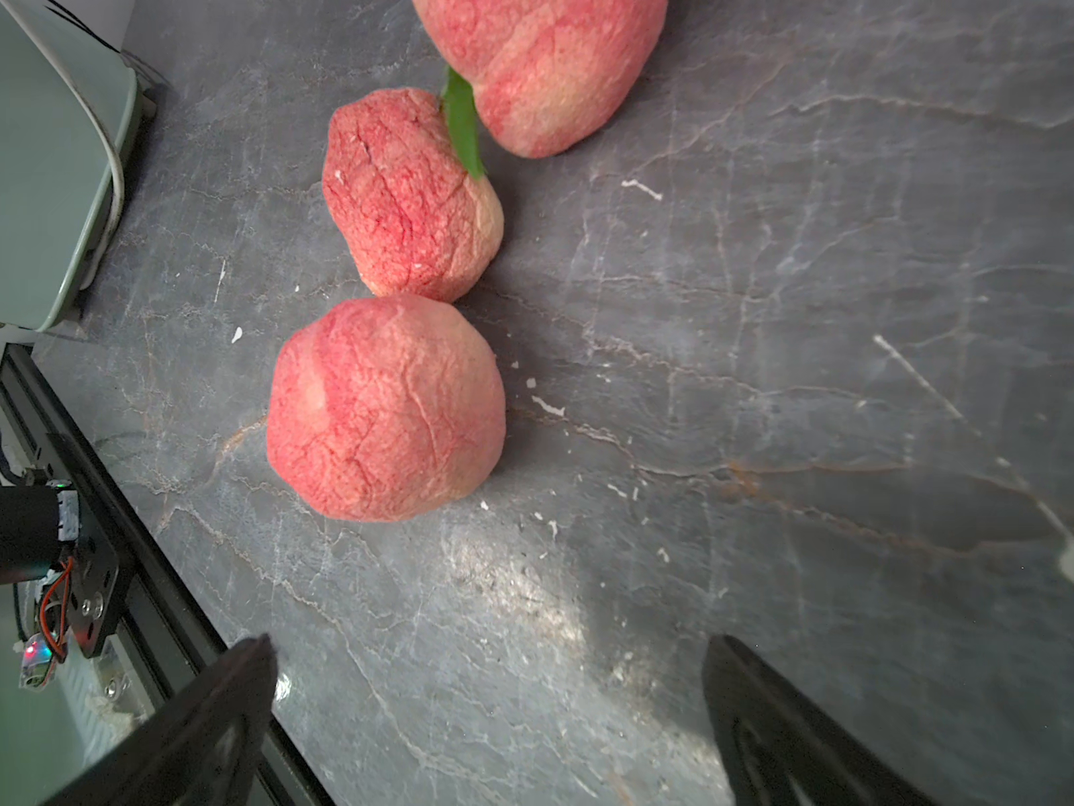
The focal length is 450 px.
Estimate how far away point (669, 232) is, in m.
0.143
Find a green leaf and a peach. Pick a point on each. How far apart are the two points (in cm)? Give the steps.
Green leaf: pixel (456, 99), depth ≈ 13.7 cm
Peach: pixel (384, 424), depth ≈ 11.8 cm
Difference in the image plane ≈ 9.3 cm
Depth difference = 13.7 - 11.8 = 1.9 cm
Total distance = √(difference in the image plane² + depth difference²) = √(9.3² + 1.9²) = 9.5 cm
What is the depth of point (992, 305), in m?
0.103
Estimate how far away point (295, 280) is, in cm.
24.5
